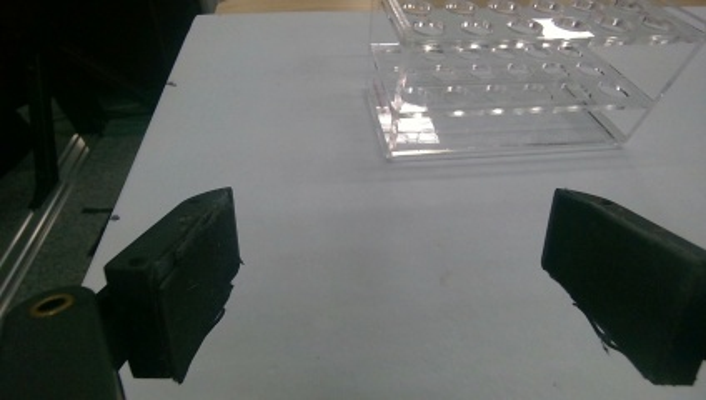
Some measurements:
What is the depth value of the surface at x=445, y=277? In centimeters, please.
The depth is 16.1 centimeters.
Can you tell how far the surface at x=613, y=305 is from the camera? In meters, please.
I'd estimate 0.074 meters.
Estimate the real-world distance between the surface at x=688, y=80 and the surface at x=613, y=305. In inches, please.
Approximately 12.7 inches.
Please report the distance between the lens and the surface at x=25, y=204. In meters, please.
That's 1.019 meters.
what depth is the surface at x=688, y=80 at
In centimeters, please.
Estimated at 28.7 centimeters.
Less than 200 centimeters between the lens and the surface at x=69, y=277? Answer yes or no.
yes
